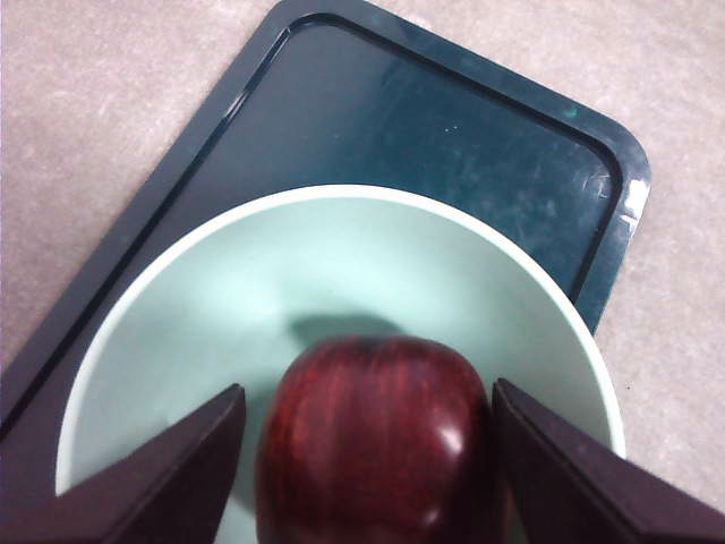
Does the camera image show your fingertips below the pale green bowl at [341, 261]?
yes
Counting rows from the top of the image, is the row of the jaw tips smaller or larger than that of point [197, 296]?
larger
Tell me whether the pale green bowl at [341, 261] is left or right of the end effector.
left
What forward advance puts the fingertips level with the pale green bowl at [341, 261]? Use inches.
~1.8 inches
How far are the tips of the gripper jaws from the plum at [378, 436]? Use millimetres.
~22 millimetres
